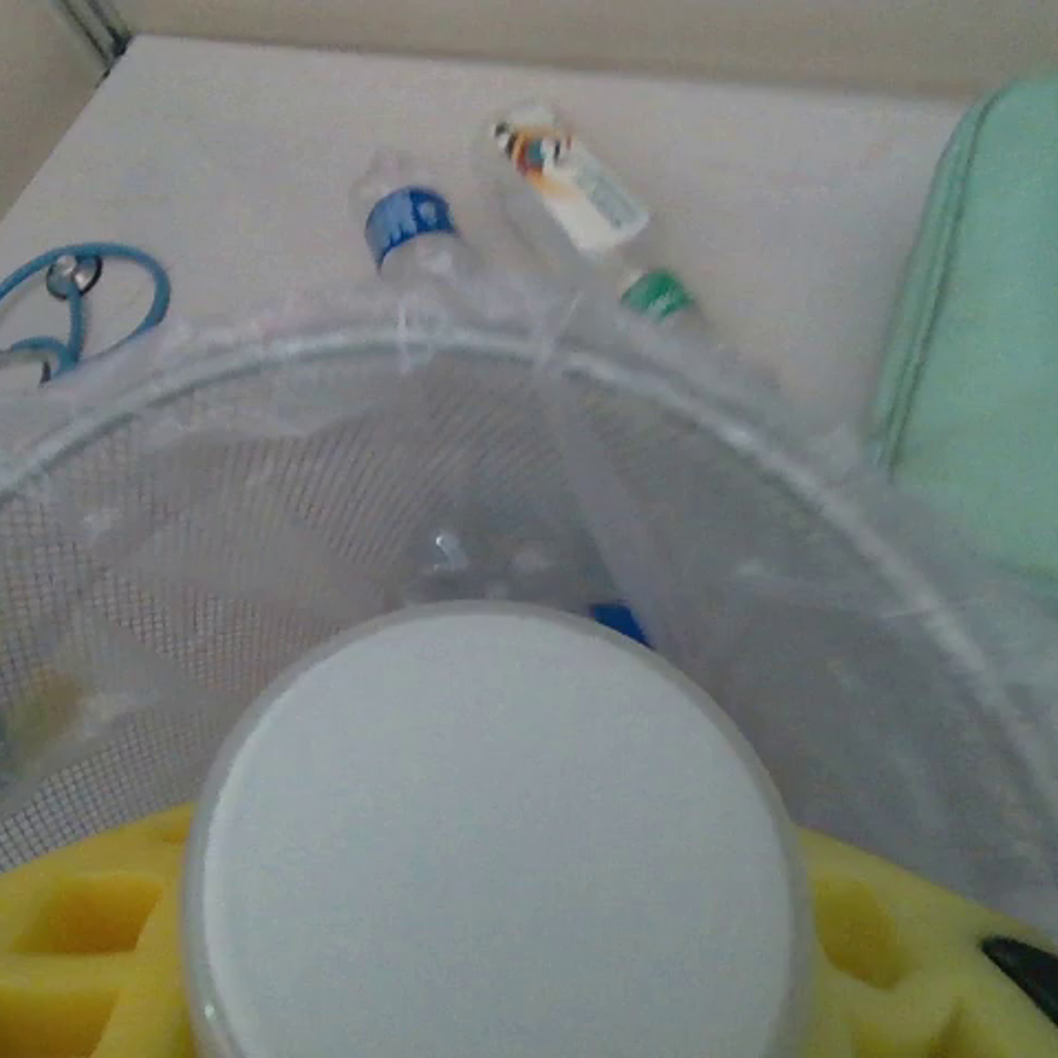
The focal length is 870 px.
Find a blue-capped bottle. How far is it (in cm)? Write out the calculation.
Position in the image: (397, 203)
Edge pixels: (368, 246), (446, 200)
Span in pixels = sqrt((446 - 368)^2 + (246 - 200)^2) = 91 px
True span ≈ 5.5 cm
Depth = focal length * true span / span in pixels = 870 * 5.5 / 91 = 52.6 cm
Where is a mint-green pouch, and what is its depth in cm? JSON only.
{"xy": [1015, 417], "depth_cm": 33.1}
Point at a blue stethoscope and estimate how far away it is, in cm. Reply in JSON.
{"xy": [73, 265], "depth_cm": 66.4}
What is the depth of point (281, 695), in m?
0.07
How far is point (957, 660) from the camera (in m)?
0.14
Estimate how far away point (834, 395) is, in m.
0.45
